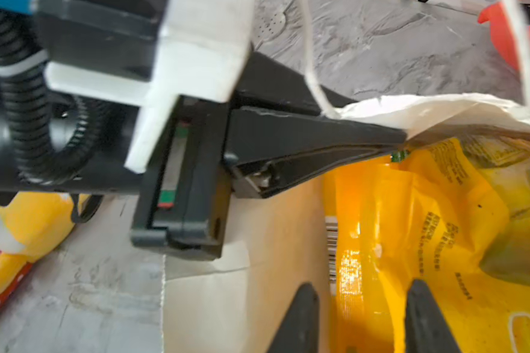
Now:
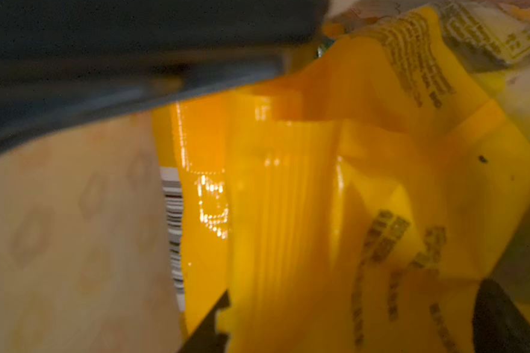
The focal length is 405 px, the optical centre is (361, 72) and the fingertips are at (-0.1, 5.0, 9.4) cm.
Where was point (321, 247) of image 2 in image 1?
[398, 227]
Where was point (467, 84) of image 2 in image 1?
[474, 173]
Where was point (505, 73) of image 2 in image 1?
[494, 169]
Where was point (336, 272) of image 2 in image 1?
[411, 237]
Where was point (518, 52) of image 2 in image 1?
[501, 159]
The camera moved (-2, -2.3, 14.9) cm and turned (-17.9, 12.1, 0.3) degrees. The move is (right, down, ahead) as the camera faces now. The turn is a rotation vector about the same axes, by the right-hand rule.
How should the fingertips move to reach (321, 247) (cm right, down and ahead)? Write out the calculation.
Same point in image 1: (398, 227)
Lens distortion: small
Corrected for the turn = (398, 227) rotated by (17.9, -12.1, -0.3) degrees = (312, 93)
Shift in y = 93 - 247 = -154 px
Pixels from centre = 93 - 72 = 21 px
Depth = (focal length * move down - pixels from centre * move ahead) / shift = (405 * (-2.3) - 21 * 14.9) / (-154) = (-931.5 - 312.9) / (-154) = -1244.4 / (-154) = 8.1 cm
Right of the camera ~ -0.8 cm
Down from the camera ~ 3.3 cm
Offset = (right, down, depth) - fingertips = (-0.8, 3.3, 8.1) - (-0.1, 5.0, 9.4) = (-0.7, -1.7, -1.3) cm
Between the fingers? no
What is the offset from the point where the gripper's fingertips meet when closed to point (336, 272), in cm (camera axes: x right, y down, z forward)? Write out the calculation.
Same point in image 1: (411, 237)
Lens distortion: small
Corrected for the turn = (411, 237) rotated by (17.9, -12.1, -0.3) degrees = (324, 101)
Shift in y = 101 - 272 = -171 px
Pixels from centre = 101 - 72 = 29 px
Depth = (focal length * move down - pixels from centre * move ahead) / shift = (405 * (-2.3) - 29 * 14.9) / (-171) = (-931.5 - 432.1) / (-171) = -1363.6 / (-171) = 8.0 cm
Right of the camera ~ -0.5 cm
Down from the camera ~ 3.7 cm
Offset = (right, down, depth) - fingertips = (-0.5, 3.7, 8.0) - (-0.1, 5.0, 9.4) = (-0.4, -1.3, -1.4) cm
Between the fingers? no
